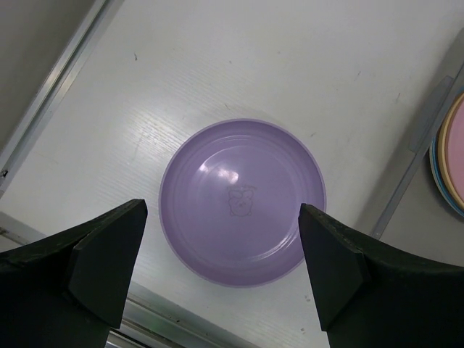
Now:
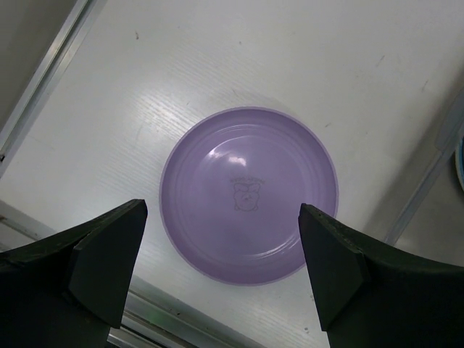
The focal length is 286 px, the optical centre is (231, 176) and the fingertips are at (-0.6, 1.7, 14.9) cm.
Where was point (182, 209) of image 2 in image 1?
[180, 215]
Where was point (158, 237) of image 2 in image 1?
[157, 244]
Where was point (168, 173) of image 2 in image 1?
[167, 182]
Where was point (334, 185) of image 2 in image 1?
[322, 190]
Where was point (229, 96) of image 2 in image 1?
[222, 110]
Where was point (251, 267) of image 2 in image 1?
[248, 270]
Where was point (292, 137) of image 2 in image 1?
[281, 146]
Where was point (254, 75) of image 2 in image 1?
[244, 90]
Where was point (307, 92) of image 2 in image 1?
[294, 105]
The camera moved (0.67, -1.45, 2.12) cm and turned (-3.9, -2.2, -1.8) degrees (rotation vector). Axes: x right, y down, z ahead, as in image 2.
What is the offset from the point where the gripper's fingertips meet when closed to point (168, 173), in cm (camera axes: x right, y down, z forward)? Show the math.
Same point in image 1: (167, 182)
Lens distortion: small
With the camera's turn undone = (167, 182) rotated by (3.9, 2.2, 1.8) degrees = (179, 161)
Shift in y = 161 - 173 = -12 px
Pixels from centre = 161 - 176 = -15 px
Depth = (focal length * move down - pixels from centre * move ahead) / shift = (286 * (-1.45) - (-15) * 2.12) / (-12) = (-414.7 - (-31.8)) / (-12) = -382.9 / (-12) = 31.9 cm
Right of the camera = (x - centre x) * depth / focal length = (168 - 231) * 31.9 / 286 = -7.0 cm
Down from the camera = (y - centre y) * depth / focal length = (173 - 176) * 31.9 / 286 = -0.3 cm
Offset = (right, down, depth) - fingertips = (-7.0, -0.3, 31.9) - (-0.6, 1.7, 14.9) = (-6.4, -2.0, 17.0) cm
Between the fingers? no
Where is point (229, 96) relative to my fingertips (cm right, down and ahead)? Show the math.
Same point in image 1: (222, 110)
Lens distortion: small
With the camera's turn undone = (222, 110) rotated by (3.9, 2.2, 1.8) degrees = (235, 89)
Shift in y = 89 - 96 = -7 px, too small to triangulate
Depth by eye: about 32.8 cm
Right of the camera = (x - centre x) * depth / focal length = (229 - 231) * 32.8 / 286 = -0.2 cm
Down from the camera = (y - centre y) * depth / focal length = (96 - 176) * 32.8 / 286 = -9.2 cm
Offset = (right, down, depth) - fingertips = (-0.2, -9.2, 32.8) - (-0.6, 1.7, 14.9) = (0.4, -10.9, 17.9) cm
Between the fingers? no
